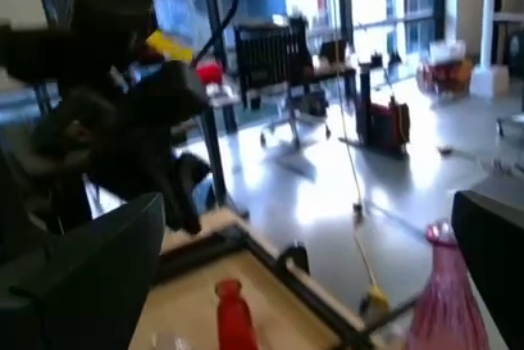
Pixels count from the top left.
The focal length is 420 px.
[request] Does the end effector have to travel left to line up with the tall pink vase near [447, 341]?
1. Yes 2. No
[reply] 2
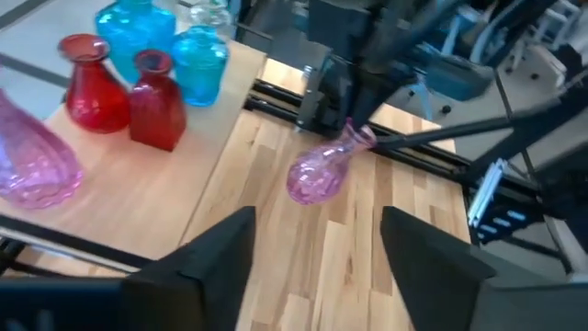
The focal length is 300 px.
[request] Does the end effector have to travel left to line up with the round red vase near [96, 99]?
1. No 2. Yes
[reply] 2
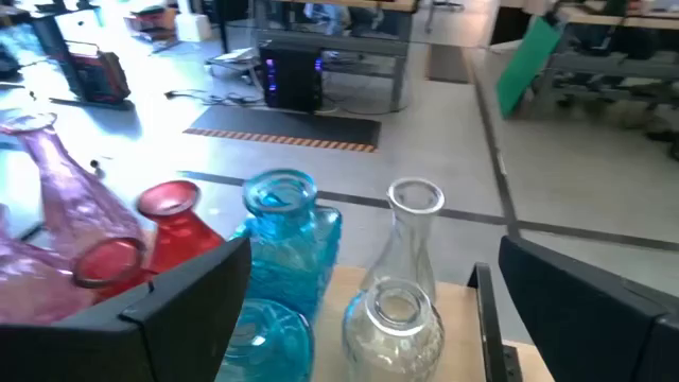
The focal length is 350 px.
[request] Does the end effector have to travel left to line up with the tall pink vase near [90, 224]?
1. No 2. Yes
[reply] 2
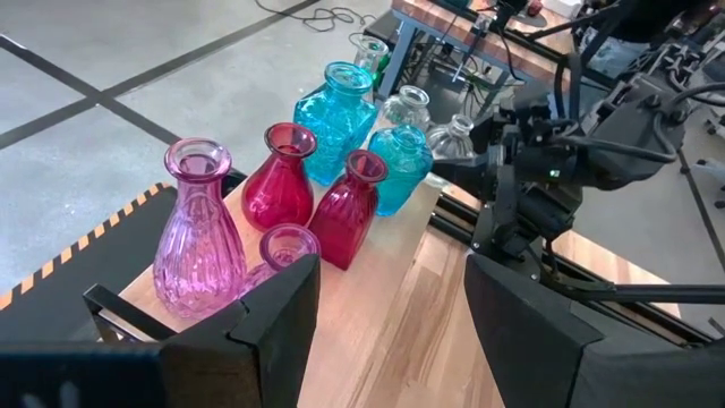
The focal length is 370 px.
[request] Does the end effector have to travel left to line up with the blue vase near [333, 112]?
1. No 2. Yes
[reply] 2
